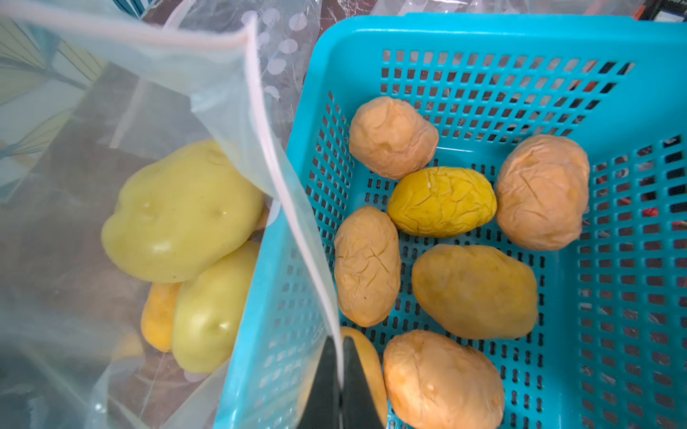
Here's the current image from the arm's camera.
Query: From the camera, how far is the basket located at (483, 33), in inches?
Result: It's roughly 6.3 in from the lens.
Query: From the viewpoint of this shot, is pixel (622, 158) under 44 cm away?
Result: yes
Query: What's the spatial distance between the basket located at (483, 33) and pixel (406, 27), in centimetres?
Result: ~5.1 cm
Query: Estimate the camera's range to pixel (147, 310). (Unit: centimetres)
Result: Pixel (147, 310) sits about 19.5 cm away.
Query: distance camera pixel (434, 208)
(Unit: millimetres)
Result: It's 190 mm away.
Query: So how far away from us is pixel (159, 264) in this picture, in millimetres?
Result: Depth: 132 mm.
